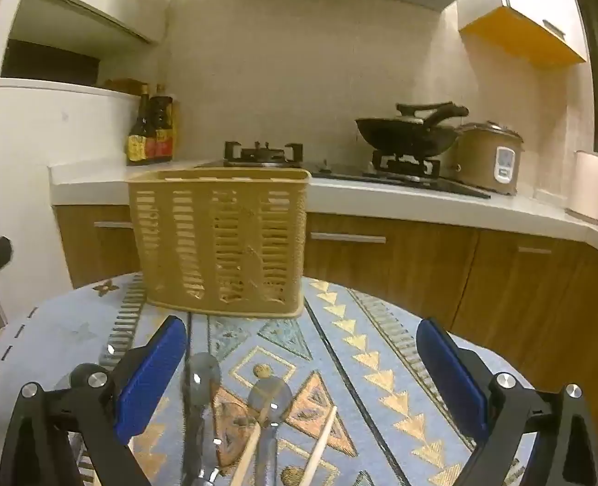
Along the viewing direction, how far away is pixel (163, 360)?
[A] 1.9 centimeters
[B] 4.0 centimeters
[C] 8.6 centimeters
[C] 8.6 centimeters
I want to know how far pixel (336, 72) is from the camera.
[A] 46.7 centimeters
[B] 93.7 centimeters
[B] 93.7 centimeters
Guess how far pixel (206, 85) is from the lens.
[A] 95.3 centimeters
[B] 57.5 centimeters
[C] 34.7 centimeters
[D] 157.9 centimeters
[A] 95.3 centimeters
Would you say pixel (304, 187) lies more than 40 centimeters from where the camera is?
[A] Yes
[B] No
[B] No
